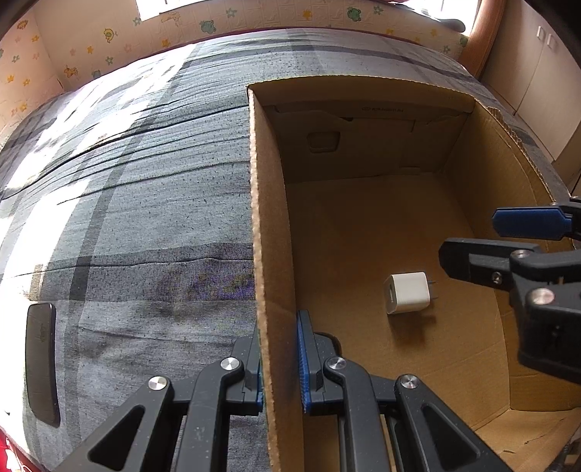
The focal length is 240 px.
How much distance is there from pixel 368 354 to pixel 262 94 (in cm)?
21.1

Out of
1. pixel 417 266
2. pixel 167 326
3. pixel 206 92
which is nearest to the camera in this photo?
pixel 167 326

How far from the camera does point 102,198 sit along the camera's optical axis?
248mm

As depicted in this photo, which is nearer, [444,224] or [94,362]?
[94,362]

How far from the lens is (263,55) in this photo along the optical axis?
18.24 inches

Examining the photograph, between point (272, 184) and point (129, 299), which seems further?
point (129, 299)

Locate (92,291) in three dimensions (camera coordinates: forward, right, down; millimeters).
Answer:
(182, -207, 53)

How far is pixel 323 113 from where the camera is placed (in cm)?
17.6

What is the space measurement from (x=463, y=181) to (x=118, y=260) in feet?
1.243

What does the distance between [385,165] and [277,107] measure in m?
0.126

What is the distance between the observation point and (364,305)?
17.8cm

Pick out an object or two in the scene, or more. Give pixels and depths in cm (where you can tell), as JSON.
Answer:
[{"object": "cover", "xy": [131, 207], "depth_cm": 23.8}, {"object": "black smartphone", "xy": [42, 361]}, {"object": "charger", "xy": [408, 293], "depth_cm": 15.4}, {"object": "cardboard box", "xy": [269, 207], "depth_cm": 11.1}]

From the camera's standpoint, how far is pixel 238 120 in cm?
31.1

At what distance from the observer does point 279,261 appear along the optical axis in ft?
0.351

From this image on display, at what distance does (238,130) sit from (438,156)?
0.251 metres

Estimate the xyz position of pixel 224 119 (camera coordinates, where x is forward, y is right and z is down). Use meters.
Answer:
(0.316, -0.095, -0.175)

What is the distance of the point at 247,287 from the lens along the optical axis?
18.6 cm

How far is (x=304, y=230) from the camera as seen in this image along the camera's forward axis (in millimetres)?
213
